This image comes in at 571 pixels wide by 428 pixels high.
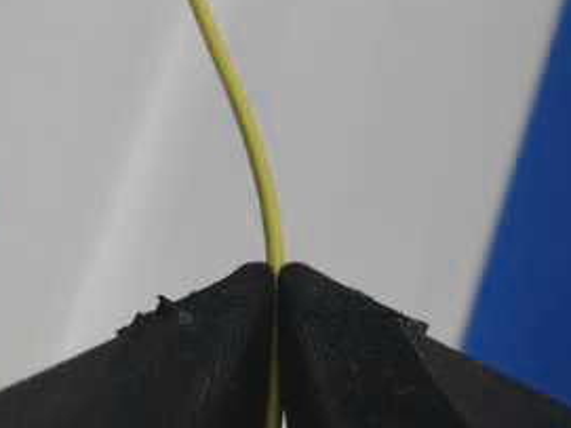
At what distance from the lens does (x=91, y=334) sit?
27.7 centimetres

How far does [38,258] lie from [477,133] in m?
0.104

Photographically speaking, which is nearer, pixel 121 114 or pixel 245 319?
pixel 245 319

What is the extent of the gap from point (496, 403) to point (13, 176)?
17.2 cm

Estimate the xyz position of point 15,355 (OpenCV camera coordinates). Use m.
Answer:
(-0.051, 0.027, 0.253)

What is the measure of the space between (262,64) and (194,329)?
17.8cm

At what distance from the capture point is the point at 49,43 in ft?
0.851

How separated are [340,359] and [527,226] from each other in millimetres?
195

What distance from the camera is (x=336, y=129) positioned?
29.4 cm

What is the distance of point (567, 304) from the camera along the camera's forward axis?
0.992 ft

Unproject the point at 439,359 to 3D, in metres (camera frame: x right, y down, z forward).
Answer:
(0.013, 0.012, 0.113)

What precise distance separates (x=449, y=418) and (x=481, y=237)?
206 millimetres

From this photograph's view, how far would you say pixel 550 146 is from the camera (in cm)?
30.6

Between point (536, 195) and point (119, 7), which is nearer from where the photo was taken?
point (119, 7)

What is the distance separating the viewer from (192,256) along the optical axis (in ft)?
0.931

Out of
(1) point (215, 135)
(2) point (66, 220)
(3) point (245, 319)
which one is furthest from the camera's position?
(1) point (215, 135)

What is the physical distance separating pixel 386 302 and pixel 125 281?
57 millimetres

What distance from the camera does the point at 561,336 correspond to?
301 millimetres

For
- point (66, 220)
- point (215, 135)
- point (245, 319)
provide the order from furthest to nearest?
point (215, 135) → point (66, 220) → point (245, 319)

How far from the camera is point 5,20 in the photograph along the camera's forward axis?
0.846ft

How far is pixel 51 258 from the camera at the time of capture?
25.6 cm

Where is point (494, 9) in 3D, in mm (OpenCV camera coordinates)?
(47, -46, 305)

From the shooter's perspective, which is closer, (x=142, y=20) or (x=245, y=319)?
(x=245, y=319)
